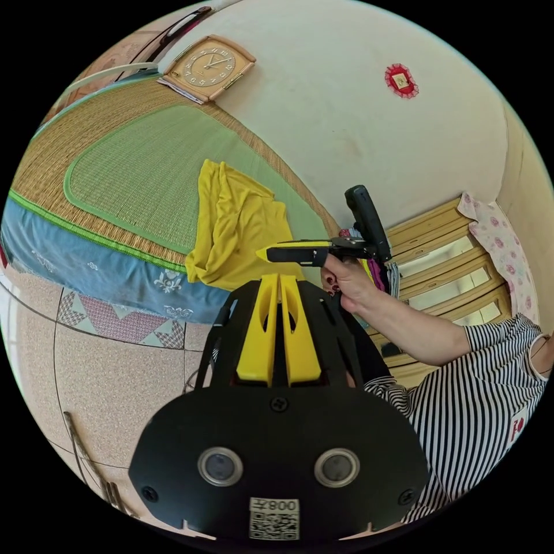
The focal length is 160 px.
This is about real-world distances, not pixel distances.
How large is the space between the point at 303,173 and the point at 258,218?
35.38 inches

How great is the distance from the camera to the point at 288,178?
94.0cm

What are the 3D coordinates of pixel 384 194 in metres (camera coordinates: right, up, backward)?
(1.000, 0.837, -1.228)

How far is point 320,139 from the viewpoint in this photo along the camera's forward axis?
825 millimetres

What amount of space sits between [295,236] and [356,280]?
1.680 feet

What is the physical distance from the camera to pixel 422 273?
4.340 feet

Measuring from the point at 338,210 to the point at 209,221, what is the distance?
1.46 m

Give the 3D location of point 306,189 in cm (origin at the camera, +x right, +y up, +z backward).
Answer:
(21.3, 74.1, -117.4)

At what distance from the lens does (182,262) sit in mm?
281

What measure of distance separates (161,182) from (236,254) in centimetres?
26.5

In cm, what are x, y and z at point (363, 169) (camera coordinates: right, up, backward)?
(67.5, 90.6, -101.9)

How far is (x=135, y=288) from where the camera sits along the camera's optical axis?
0.26m

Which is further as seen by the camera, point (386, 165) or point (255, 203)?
point (386, 165)

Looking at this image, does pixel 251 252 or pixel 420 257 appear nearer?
pixel 251 252

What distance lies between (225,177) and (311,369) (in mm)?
516

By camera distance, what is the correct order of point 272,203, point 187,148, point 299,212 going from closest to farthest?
point 187,148 → point 272,203 → point 299,212

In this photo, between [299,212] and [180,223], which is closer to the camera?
[180,223]

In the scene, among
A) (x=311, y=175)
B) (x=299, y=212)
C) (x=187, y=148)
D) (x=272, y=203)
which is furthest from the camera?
(x=311, y=175)

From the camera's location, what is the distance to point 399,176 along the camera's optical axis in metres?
1.02

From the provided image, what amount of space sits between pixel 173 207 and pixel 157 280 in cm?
16.8

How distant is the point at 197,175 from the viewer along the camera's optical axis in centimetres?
37.8

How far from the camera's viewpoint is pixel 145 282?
0.836 ft

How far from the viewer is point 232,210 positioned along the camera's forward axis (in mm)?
413
